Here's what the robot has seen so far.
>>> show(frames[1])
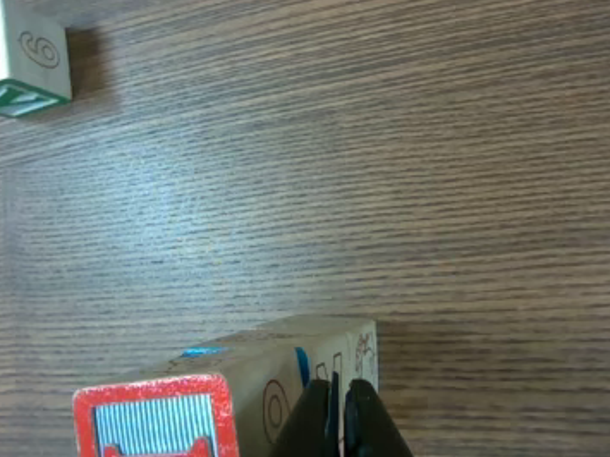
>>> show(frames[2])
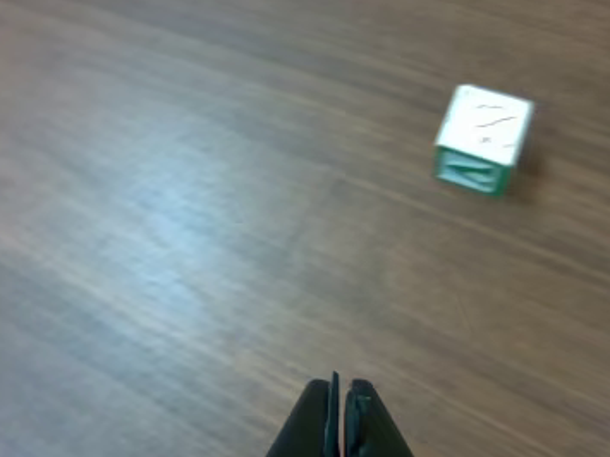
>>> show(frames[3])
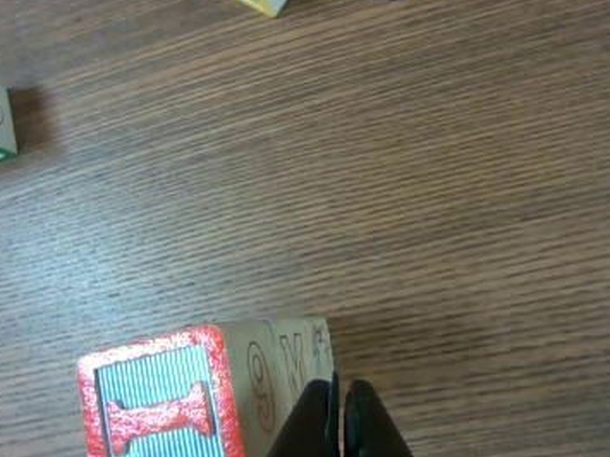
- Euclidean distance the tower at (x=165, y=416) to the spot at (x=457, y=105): 0.138 metres
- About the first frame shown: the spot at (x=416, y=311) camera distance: 0.167 metres
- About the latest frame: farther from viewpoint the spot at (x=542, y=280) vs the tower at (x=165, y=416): the spot at (x=542, y=280)
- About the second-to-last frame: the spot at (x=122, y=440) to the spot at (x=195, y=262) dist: 0.074 metres
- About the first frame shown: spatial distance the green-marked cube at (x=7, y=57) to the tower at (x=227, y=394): 0.157 metres
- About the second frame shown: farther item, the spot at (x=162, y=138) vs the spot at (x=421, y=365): the spot at (x=162, y=138)
